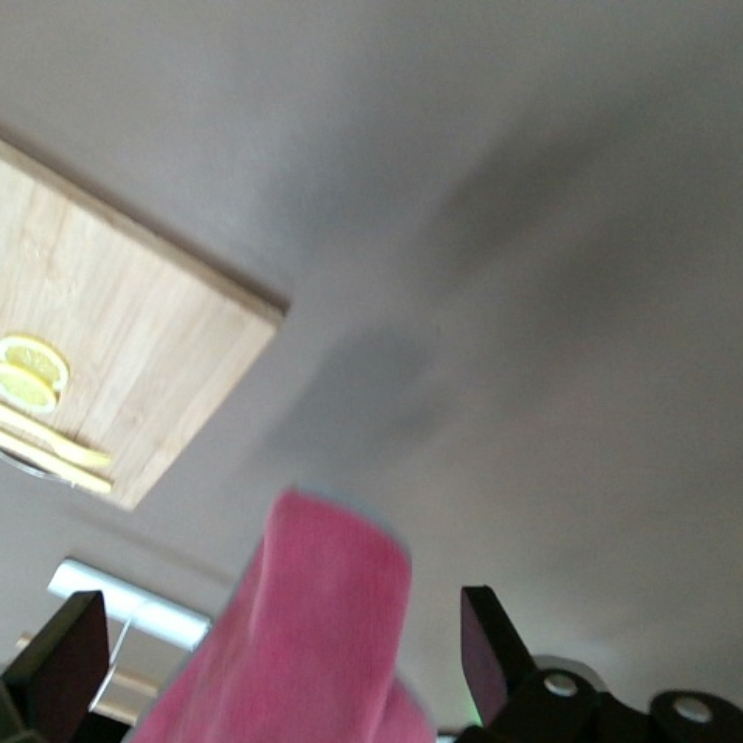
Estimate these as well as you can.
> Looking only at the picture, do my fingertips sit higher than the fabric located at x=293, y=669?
Yes.
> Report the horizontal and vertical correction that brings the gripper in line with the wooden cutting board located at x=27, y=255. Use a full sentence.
The lateral and vertical move bringing the gripper in line with the wooden cutting board is 18.9 centimetres left and 11.2 centimetres up.
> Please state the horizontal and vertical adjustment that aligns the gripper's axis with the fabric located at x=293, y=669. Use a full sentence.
To line the gripper up with the fabric located at x=293, y=669 in its own frame, it should move 0.1 centimetres left and 5.8 centimetres down.
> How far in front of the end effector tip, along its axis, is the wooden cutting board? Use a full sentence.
Along the tool axis, the wooden cutting board sits beyond the tool tip by 25.8 centimetres.
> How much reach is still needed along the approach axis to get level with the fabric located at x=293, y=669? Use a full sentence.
Depth-wise, along the approach, the fabric lies in front of the fingers by 5.6 centimetres.
